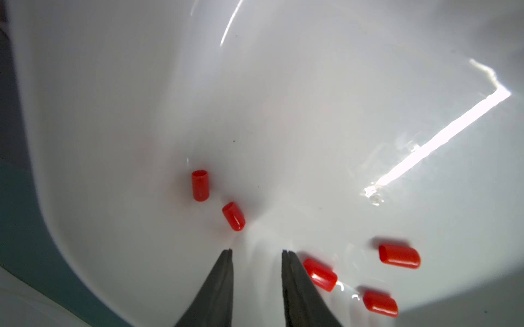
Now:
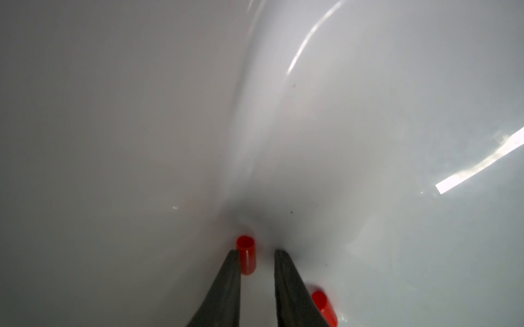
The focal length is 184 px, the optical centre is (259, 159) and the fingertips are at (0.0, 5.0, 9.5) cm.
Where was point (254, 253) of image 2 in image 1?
[207, 182]
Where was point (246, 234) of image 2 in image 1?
[200, 169]
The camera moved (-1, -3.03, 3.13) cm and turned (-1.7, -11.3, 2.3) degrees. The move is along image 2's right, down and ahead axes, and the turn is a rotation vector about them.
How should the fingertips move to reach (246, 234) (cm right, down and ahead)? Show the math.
Match in image 1: (200, 169)
Lens distortion: small
Without the rotation = (200, 169) rotated by (1.7, 11.3, -2.3) degrees = (238, 165)
Shift in y = 165 − 234 = -69 px
Pixels from centre = 165 − 159 = 6 px
Depth = (focal length × move down − pixels from centre × move ahead) ÷ shift = (184 × (-3.03) − 6 × 3.13) ÷ (-69) = (-557.52 − 18.78) ÷ (-69) = -576.3 ÷ (-69) = 8.4 cm
Right of the camera ≈ -0.6 cm
Down from the camera ≈ 3.2 cm
Offset = (right, down, depth) − fingertips = (-0.6, 3.2, 8.4) − (0.0, 5.0, 9.5) = (-0.6, -1.8, -1.1) cm
Between the fingers? no
